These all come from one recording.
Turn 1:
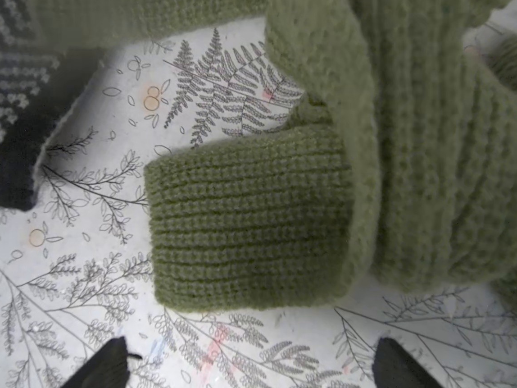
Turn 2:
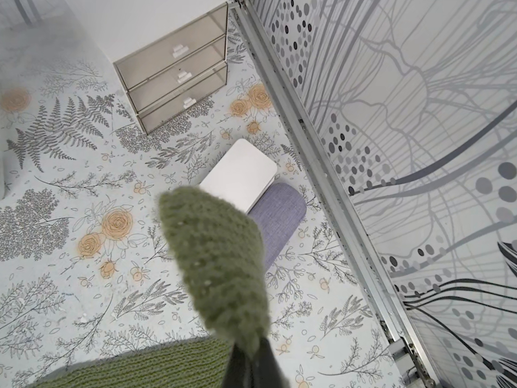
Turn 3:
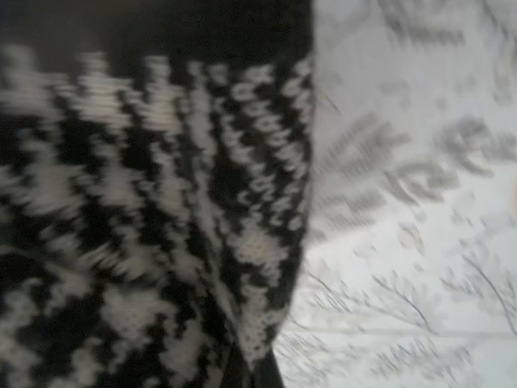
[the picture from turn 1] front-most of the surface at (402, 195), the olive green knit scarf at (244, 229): the surface at (402, 195)
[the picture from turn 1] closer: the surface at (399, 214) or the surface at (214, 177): the surface at (399, 214)
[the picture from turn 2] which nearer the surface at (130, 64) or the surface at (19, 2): the surface at (130, 64)
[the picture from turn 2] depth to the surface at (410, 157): 35.7cm
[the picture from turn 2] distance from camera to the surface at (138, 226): 40.5cm
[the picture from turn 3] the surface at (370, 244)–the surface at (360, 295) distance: 2.2cm
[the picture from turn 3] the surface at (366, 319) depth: 13.2cm
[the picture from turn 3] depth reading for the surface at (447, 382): 14.9cm
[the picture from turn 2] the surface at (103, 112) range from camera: 44.4cm
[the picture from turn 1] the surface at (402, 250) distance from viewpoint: 10.9cm
